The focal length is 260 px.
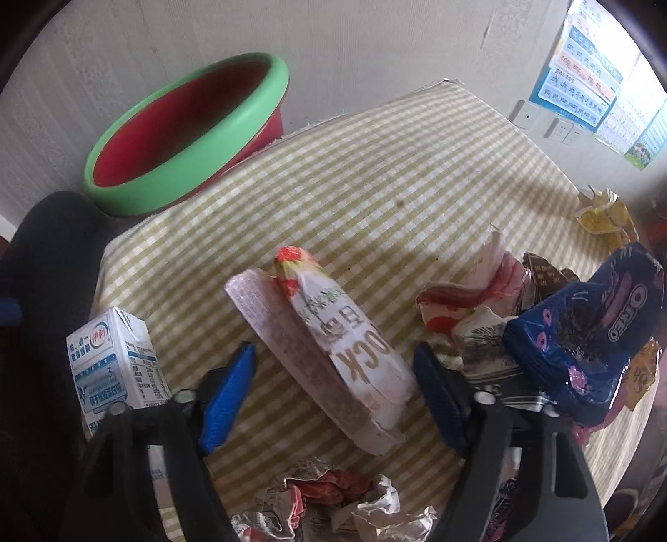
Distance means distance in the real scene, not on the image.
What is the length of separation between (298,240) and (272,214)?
28 mm

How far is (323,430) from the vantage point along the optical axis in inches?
4.70

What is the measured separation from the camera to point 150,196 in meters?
0.150

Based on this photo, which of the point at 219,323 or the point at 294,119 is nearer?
the point at 219,323

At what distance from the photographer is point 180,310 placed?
0.140m

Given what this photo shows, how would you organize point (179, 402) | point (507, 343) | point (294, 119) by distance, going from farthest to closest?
point (294, 119) > point (507, 343) > point (179, 402)

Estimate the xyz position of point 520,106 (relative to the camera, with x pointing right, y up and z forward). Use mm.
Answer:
(470, 437, 397)

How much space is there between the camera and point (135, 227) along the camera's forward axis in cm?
14.8

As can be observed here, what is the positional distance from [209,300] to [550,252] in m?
0.261

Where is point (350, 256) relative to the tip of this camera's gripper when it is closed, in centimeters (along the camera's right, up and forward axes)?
(0.9, 5.1, 2.4)

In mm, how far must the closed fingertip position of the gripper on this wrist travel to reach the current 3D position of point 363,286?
41

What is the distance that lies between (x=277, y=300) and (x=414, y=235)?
99 mm

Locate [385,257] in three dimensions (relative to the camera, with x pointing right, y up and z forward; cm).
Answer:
(3.1, 1.4, 15.3)

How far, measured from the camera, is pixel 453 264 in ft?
0.500

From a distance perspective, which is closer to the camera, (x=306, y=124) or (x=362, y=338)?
(x=362, y=338)

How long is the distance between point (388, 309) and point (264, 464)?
114 mm

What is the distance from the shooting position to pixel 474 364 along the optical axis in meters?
0.091

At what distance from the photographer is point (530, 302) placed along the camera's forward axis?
12.6cm

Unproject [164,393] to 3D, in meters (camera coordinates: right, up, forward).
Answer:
(-0.098, -0.065, 0.115)

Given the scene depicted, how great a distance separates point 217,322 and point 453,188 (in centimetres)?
19.1

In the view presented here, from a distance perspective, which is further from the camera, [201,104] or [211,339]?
[201,104]

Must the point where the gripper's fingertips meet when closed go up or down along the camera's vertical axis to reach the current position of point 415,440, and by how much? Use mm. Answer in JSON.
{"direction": "down", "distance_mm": 51}

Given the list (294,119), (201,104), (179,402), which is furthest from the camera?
(294,119)

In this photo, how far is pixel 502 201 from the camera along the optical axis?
0.172 meters

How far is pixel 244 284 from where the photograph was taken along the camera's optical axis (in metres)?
0.111

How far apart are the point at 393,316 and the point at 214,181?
159mm

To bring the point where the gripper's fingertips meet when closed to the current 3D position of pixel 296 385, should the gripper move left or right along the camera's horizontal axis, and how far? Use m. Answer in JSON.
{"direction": "left", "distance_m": 0.021}
